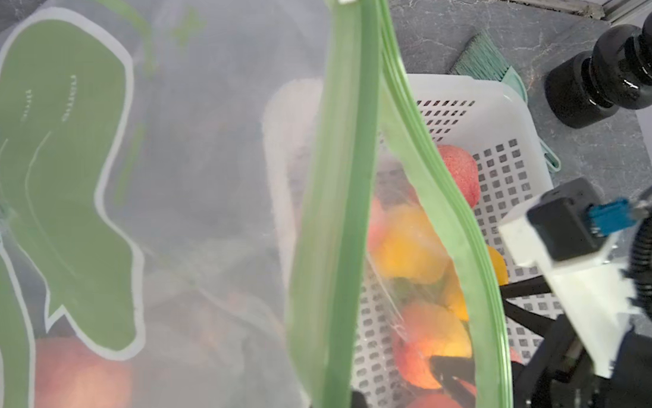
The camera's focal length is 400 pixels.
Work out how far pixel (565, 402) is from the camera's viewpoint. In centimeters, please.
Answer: approximately 21.1 cm
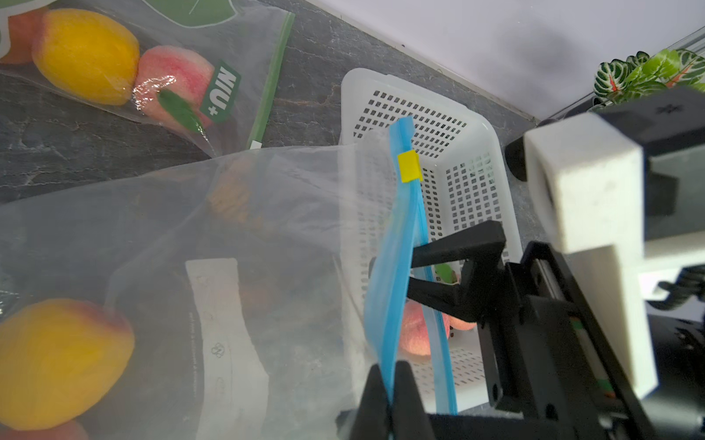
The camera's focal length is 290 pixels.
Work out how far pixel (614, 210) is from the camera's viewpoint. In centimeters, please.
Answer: approximately 6.9 cm
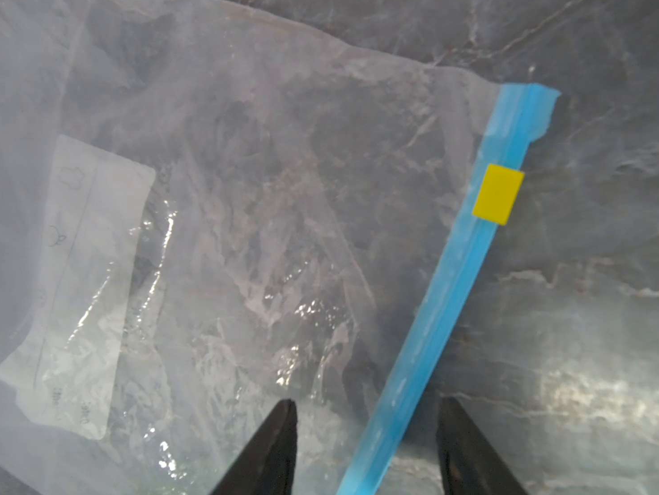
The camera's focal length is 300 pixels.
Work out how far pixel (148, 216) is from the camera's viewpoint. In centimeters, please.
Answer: approximately 14.3 cm
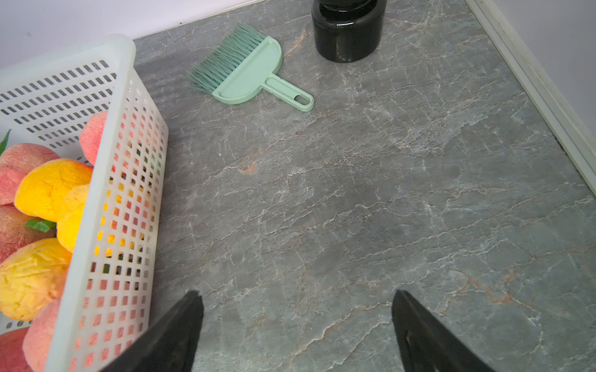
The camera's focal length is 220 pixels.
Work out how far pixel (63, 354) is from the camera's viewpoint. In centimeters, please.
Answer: approximately 12.6 cm
